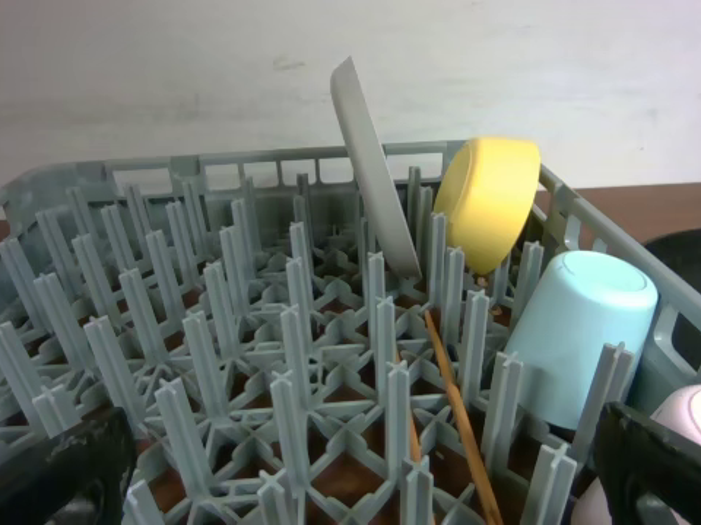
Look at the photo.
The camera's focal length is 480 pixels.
Operator: How far does the hand need to go straight ahead to be even with the yellow bowl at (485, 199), in cm? Round it.
Robot: 27
Operator: How far off are the gripper fingertips from the wooden chopstick at (475, 461), in cm? Round it.
Robot: 19
Operator: how far left-right is the yellow bowl relative to the hand
In cm, please. Round it. Count right as positive.
Robot: +9
